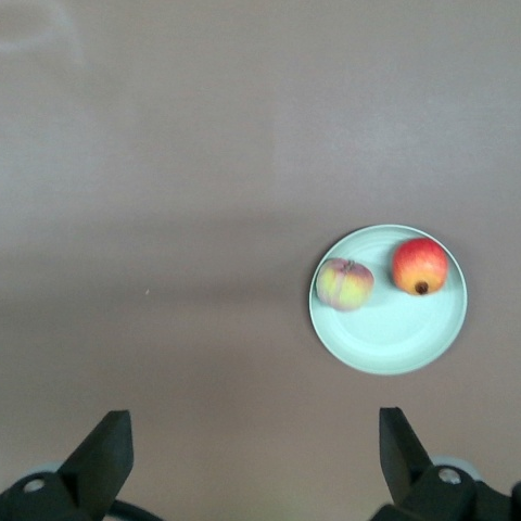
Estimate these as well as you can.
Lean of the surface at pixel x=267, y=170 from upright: 90 degrees
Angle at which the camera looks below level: 76 degrees
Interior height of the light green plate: 0.5 inches
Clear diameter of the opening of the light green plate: 8.4 inches
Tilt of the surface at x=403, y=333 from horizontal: 2 degrees
